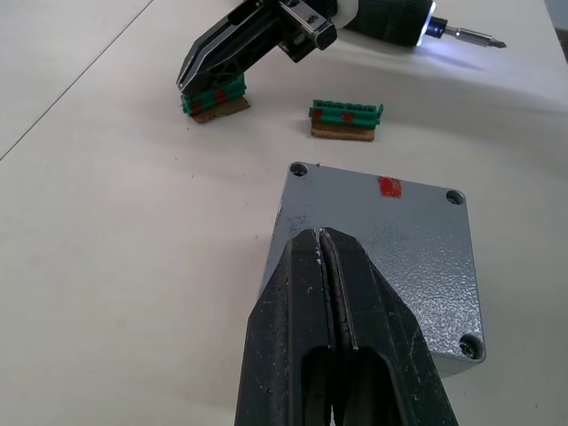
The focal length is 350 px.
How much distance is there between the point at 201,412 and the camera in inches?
5.19

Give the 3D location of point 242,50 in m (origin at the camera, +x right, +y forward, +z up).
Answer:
(-0.025, 0.208, 0.097)

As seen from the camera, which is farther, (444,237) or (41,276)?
(41,276)

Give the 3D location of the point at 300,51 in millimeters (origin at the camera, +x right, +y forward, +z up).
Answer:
(11, 227, 106)

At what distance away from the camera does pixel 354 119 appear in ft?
0.729

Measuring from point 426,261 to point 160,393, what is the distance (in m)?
0.113

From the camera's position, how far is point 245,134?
22.4cm

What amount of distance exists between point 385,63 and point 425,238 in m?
0.197

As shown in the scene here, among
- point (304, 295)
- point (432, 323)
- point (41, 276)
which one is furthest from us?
point (41, 276)

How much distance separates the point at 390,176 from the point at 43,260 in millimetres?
195

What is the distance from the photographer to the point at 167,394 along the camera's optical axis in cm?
13.5

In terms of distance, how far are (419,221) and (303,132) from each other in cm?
11.7

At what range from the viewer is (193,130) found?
22.3 cm

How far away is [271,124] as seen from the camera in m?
0.230

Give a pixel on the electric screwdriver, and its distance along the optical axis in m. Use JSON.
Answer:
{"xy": [418, 22], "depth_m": 0.264}

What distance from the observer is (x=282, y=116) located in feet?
0.770

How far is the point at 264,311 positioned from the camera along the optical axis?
6.6cm

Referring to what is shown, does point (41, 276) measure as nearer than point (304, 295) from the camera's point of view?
No
